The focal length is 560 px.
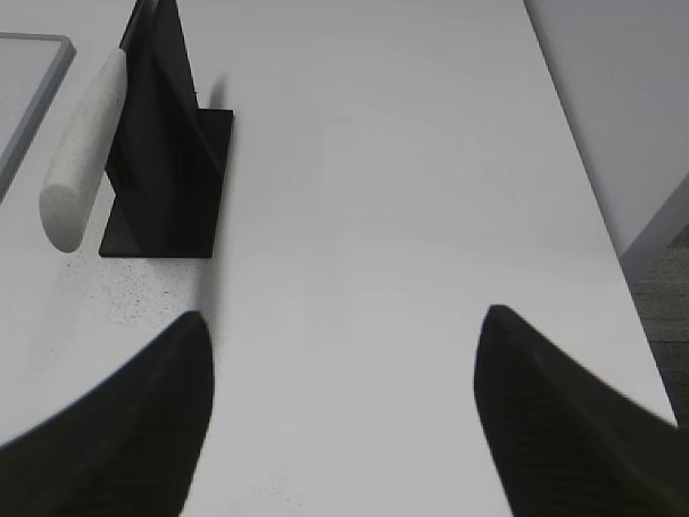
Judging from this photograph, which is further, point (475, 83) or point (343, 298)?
point (475, 83)

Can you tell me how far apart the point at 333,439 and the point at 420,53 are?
0.386m

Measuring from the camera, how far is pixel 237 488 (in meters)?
0.323

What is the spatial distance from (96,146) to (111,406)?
223mm

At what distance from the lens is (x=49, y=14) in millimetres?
560

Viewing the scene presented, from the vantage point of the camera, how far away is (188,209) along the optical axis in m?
0.427

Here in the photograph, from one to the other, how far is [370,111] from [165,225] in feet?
0.700

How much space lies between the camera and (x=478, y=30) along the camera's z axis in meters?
0.577

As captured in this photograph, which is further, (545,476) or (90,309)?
(90,309)

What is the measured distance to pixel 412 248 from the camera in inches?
16.52

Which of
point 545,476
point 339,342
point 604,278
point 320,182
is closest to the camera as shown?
point 545,476

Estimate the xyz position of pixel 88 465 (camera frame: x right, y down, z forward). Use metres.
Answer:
(-0.031, 0.025, 0.071)

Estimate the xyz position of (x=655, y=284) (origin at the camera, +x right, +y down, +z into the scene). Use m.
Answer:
(0.681, 0.057, 1.224)

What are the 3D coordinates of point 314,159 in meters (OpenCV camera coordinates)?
(-0.025, -0.083, 0.466)

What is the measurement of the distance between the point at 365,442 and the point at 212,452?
0.295 feet

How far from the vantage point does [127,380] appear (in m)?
0.090

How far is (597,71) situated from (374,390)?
1.066ft

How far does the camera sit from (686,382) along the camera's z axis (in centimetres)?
109.8

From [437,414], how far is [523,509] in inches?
10.35

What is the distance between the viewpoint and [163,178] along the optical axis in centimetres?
38.2

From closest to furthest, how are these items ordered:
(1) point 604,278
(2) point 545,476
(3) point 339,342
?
1. (2) point 545,476
2. (3) point 339,342
3. (1) point 604,278

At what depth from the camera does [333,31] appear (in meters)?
0.567
